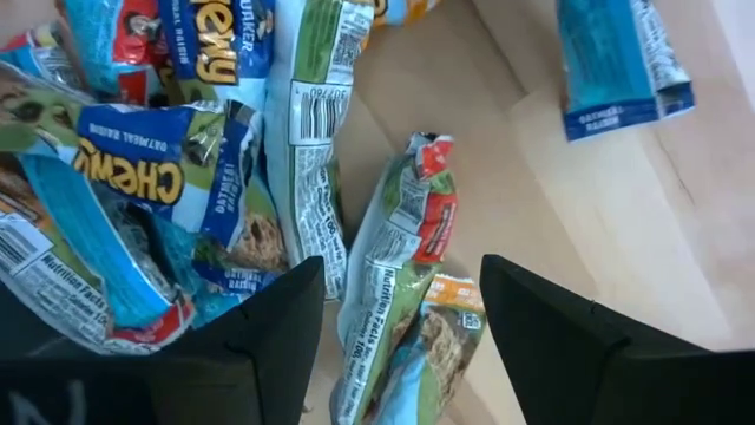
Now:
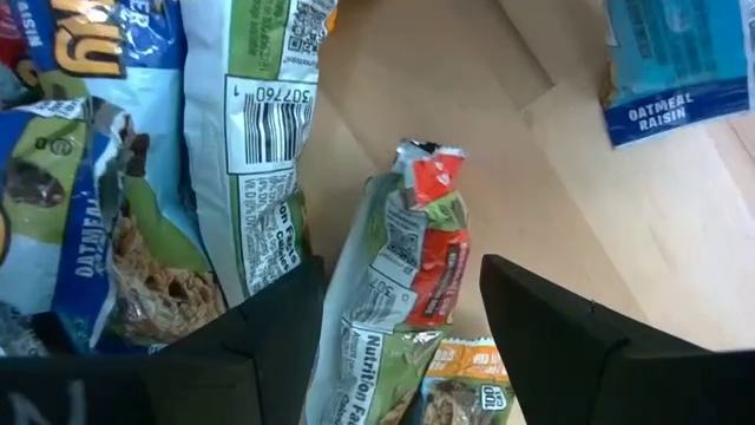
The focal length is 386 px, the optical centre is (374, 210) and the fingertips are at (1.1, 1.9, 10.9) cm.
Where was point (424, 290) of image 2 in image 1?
[426, 236]
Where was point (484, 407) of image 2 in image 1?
[464, 326]
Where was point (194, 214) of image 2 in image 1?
[264, 171]
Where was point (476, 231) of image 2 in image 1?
[465, 198]
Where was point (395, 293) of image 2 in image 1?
[406, 238]
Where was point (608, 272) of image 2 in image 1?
[560, 234]
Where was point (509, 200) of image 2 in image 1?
[490, 176]
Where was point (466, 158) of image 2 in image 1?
[454, 143]
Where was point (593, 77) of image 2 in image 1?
[556, 89]
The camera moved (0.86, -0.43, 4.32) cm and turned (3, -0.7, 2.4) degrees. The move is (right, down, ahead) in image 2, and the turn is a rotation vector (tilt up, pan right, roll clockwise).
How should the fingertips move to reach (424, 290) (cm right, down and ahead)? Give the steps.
Same point in image 1: (426, 236)
Lens distortion: small
With the camera's turn undone = (426, 236) rotated by (-3, 0.7, -2.4) degrees = (433, 254)
Disparity in y = 254 - 290 = -36 px
Pixels from centre = 254 - 210 = 44 px
Depth = (focal length * move down - pixels from centre * move ahead) / disparity = (386 * (-0.43) - 44 * 4.32) / (-36) = (-165.98 - 190.08) / (-36) = -356.06 / (-36) = 9.9 cm
Right of the camera = (x - centre x) * depth / focal length = (424 - 374) * 9.9 / 386 = 1.3 cm
Down from the camera = (y - centre y) * depth / focal length = (290 - 210) * 9.9 / 386 = 2.1 cm
Offset = (right, down, depth) - fingertips = (1.3, 2.1, 9.9) - (1.1, 1.9, 10.9) = (0.2, 0.2, -1.0) cm
Is that point where the fingertips would close? yes
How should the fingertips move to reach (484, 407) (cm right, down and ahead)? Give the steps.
Same point in image 1: (464, 326)
Lens distortion: small
With the camera's turn undone = (464, 326) rotated by (-3, 0.7, -2.4) degrees = (476, 345)
Disparity in y = 345 - 407 = -62 px
Pixels from centre = 345 - 210 = 135 px
Depth = (focal length * move down - pixels from centre * move ahead) / disparity = (386 * (-0.43) - 135 * 4.32) / (-62) = (-165.98 - 583.2) / (-62) = -749.18 / (-62) = 12.1 cm
Right of the camera = (x - centre x) * depth / focal length = (484 - 374) * 12.1 / 386 = 3.4 cm
Down from the camera = (y - centre y) * depth / focal length = (407 - 210) * 12.1 / 386 = 6.2 cm
Offset = (right, down, depth) - fingertips = (3.4, 6.2, 12.1) - (1.1, 1.9, 10.9) = (2.3, 4.3, 1.2) cm
Is that point where the fingertips would close? no
